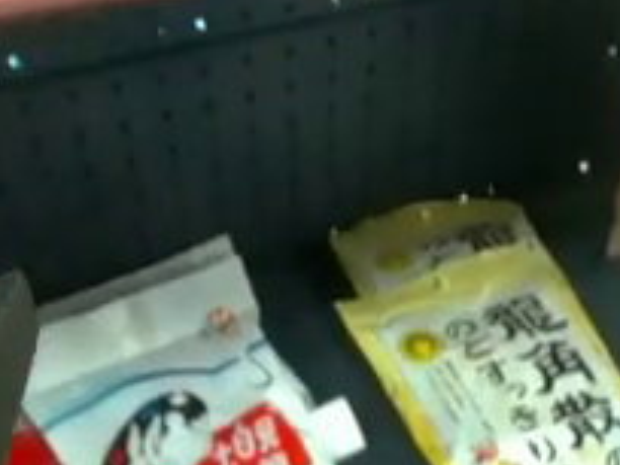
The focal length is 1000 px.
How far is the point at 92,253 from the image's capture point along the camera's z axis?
1.965 feet

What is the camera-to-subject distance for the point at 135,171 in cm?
57.6

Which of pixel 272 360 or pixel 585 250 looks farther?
pixel 585 250

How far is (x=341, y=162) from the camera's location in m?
0.625

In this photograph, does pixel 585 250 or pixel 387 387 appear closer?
pixel 387 387

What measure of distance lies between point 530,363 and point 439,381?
54mm

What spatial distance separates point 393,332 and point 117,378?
15.7cm

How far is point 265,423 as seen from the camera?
0.501 metres

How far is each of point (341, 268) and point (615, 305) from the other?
173mm

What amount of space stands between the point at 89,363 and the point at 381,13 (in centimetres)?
24.9

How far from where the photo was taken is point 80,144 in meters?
0.553

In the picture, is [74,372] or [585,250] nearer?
[74,372]

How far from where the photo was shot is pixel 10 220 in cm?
56.6

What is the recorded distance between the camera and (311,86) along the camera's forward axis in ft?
1.917

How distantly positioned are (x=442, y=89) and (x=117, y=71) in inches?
7.83

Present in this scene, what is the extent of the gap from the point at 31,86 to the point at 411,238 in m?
0.250

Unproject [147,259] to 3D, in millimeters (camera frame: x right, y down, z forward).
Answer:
(-99, 19, 617)

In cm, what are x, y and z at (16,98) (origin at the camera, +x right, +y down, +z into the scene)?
(-14.8, -6.6, 52.5)

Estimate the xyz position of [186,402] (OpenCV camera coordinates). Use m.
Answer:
(-0.063, 0.088, 0.510)

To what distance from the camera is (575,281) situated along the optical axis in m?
0.635

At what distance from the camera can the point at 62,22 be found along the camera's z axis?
511mm
